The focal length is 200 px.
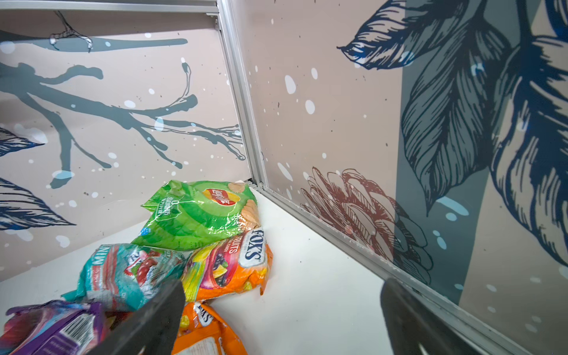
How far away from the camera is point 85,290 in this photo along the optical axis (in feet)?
0.717

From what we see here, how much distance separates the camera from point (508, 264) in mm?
200

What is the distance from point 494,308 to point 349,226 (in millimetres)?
198

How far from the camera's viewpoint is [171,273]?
0.839ft

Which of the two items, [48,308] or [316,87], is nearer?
[48,308]

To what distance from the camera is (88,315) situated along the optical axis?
18.4 centimetres

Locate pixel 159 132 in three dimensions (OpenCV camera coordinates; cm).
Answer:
(-29.8, -9.5, 48.0)

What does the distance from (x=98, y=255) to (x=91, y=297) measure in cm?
4.1

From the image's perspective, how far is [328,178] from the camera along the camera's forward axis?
0.373m

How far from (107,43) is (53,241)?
1.304 ft

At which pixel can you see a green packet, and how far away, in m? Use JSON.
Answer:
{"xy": [200, 215], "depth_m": 0.327}

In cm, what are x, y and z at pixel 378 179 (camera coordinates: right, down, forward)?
(13.7, 0.7, 28.7)

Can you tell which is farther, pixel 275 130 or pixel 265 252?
pixel 275 130

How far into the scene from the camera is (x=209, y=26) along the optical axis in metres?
0.478

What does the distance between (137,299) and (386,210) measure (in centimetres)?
34.0

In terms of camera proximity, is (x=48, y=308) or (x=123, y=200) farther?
(x=123, y=200)

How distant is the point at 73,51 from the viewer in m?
0.374

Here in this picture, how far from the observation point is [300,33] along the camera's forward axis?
0.305 meters
